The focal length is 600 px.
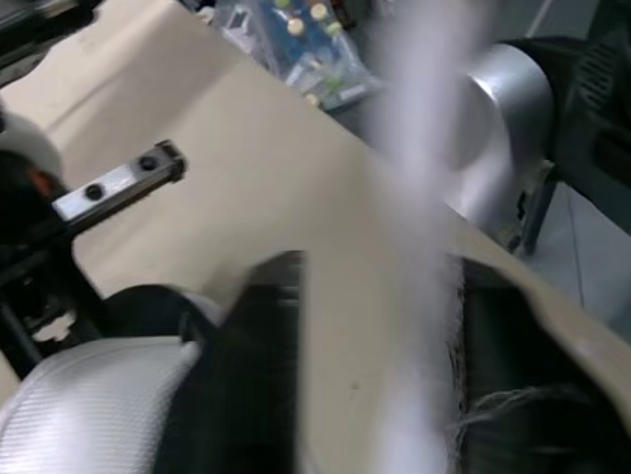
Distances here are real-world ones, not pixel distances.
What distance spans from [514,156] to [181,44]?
0.215m

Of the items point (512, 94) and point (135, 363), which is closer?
point (135, 363)

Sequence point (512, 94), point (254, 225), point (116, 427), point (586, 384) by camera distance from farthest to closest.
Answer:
point (512, 94)
point (254, 225)
point (116, 427)
point (586, 384)

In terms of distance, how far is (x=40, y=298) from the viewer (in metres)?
0.170

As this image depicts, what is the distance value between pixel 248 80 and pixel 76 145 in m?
0.091

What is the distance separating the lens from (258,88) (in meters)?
0.260

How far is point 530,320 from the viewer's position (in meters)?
0.077

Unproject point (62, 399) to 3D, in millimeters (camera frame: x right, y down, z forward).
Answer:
(-66, 42, 153)

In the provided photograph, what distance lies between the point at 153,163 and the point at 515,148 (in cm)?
26.4

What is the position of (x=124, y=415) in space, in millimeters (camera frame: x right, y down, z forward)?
(-47, 44, 145)

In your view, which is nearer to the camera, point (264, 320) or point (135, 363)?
point (264, 320)

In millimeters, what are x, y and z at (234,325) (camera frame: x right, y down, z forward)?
(-10, 11, 74)

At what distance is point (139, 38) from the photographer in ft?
1.024

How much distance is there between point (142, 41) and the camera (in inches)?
12.21

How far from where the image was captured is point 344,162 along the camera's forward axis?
0.223m

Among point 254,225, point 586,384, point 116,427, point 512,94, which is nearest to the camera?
point 586,384

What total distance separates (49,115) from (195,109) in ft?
0.300

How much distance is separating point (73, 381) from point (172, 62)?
7.26 inches

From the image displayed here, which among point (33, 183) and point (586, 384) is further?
point (33, 183)

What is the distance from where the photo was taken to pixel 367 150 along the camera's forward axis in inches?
8.72

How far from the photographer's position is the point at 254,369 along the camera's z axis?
6.8 cm

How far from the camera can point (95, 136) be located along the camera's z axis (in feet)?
0.925

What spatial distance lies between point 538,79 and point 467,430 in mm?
352
